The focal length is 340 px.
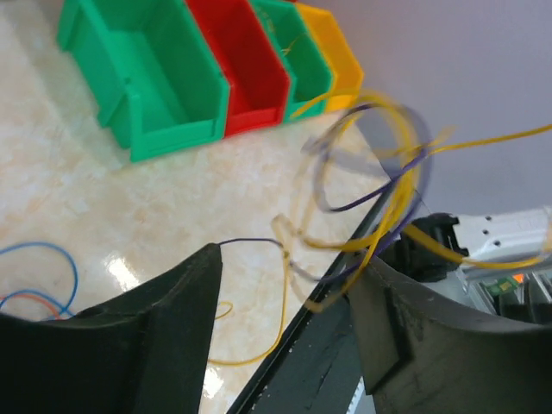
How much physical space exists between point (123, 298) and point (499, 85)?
736mm

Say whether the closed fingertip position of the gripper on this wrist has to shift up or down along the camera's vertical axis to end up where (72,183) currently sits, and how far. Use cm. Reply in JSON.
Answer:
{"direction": "up", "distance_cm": 4.2}

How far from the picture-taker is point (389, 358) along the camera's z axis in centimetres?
8.6

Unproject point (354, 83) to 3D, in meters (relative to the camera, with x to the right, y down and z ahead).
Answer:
(0.145, -0.241, 0.652)

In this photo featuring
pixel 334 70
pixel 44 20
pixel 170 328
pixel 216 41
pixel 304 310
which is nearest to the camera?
pixel 170 328

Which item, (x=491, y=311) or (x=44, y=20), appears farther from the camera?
(x=491, y=311)

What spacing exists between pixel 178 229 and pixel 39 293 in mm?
136

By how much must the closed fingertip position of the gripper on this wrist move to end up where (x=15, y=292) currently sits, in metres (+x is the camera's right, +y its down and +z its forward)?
(-0.204, 0.046, 0.107)

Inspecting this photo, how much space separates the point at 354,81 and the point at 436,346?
66.1 centimetres

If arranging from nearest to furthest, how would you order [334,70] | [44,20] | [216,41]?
[44,20]
[216,41]
[334,70]

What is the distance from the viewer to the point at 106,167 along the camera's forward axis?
0.335m

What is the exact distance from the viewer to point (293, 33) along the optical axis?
0.560 meters

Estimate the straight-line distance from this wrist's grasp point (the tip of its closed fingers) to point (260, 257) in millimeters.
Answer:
282

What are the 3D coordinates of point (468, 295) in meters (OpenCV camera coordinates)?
(0.442, 0.206, 0.785)

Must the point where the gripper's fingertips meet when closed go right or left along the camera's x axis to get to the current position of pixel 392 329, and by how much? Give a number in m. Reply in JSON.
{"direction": "right", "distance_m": 0.027}

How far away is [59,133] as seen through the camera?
31.7cm

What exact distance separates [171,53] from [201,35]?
0.166ft

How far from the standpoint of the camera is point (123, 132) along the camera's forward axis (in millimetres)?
335

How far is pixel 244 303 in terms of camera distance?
0.388 metres

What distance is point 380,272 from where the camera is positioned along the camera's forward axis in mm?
105

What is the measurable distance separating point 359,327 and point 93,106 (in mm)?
352

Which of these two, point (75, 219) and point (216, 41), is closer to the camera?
point (75, 219)

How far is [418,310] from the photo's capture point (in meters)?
0.075

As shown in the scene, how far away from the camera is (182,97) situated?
1.367 ft

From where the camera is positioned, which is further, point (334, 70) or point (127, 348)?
point (334, 70)

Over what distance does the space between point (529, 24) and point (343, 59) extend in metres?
0.307

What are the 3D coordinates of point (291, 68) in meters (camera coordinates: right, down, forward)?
(0.020, -0.241, 0.583)
